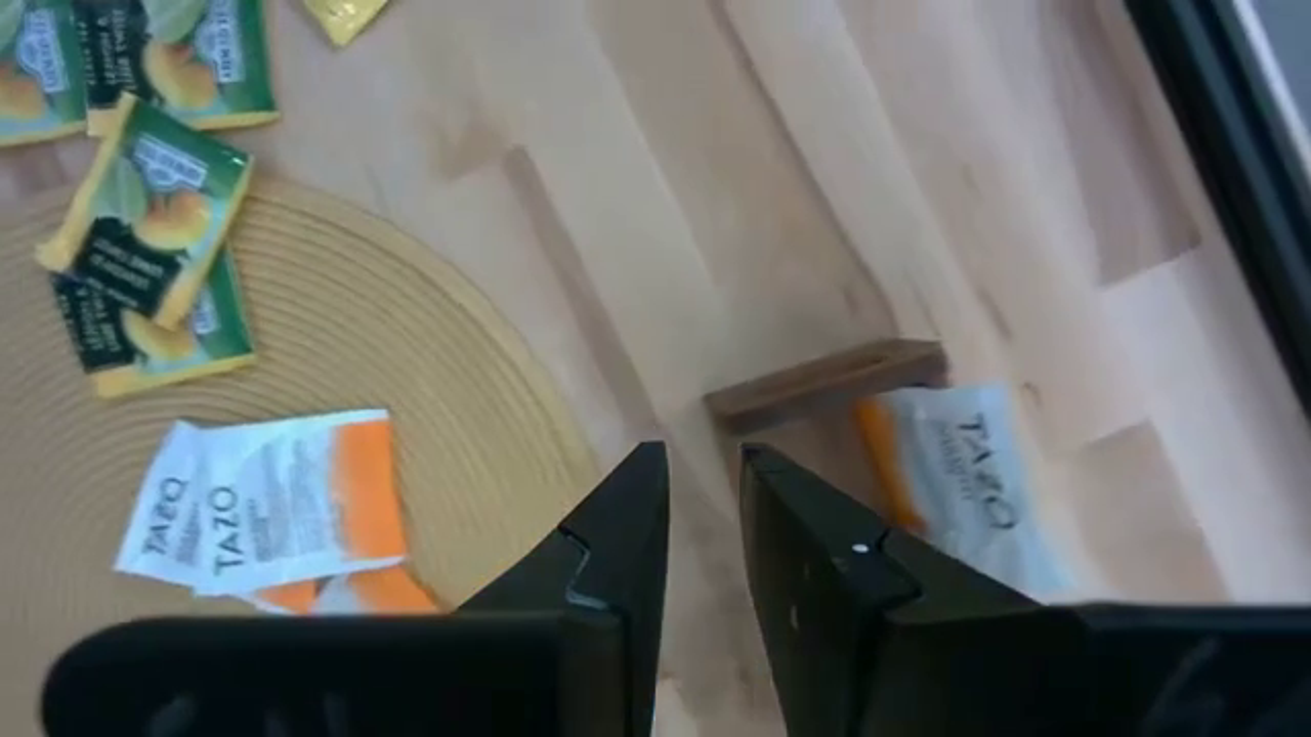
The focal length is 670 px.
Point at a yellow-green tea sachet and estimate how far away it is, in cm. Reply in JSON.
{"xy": [160, 193], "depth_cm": 26.1}
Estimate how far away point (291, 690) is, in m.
0.04
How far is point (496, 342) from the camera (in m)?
0.27
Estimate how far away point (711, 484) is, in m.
0.27
